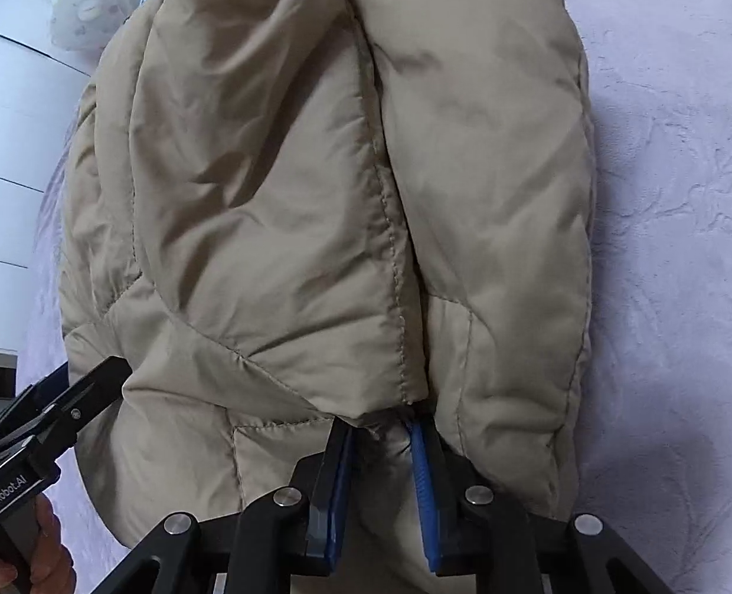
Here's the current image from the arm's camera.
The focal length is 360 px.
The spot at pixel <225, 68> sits 8.9 centimeters from the camera.
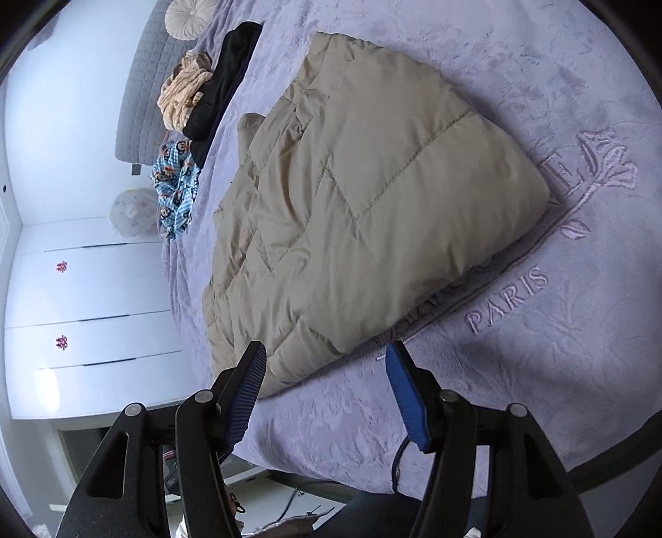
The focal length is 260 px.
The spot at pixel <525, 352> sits 10.5 centimeters from the camera.
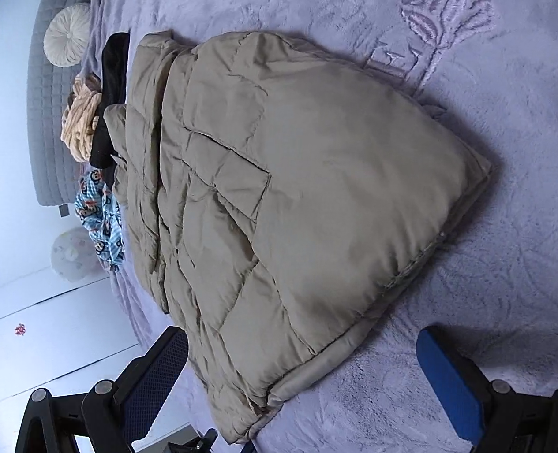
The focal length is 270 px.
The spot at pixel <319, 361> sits 13.0 centimeters from the camera.
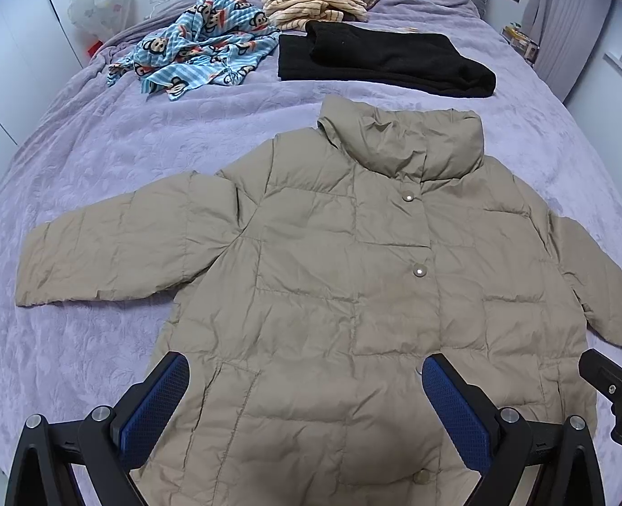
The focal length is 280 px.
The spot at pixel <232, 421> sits 20.8 centimeters from the camera.
